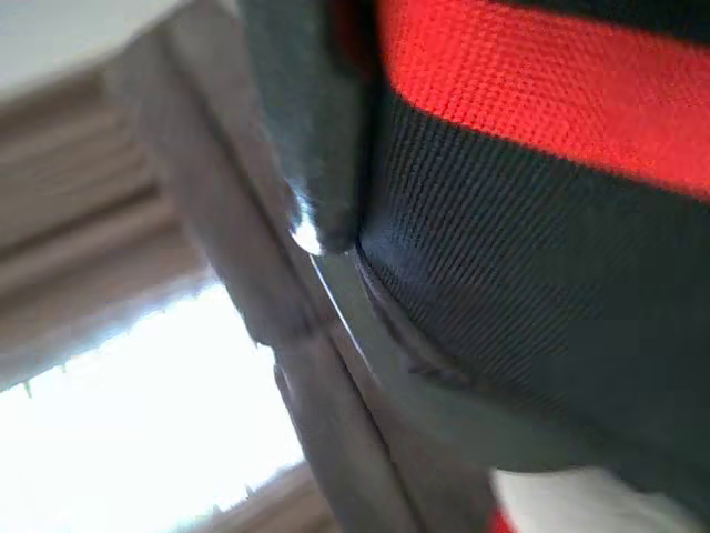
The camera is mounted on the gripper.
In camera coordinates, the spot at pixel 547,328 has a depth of 6.8 cm.
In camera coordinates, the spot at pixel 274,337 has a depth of 90.3 cm.
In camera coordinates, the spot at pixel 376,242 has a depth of 7.4 cm.
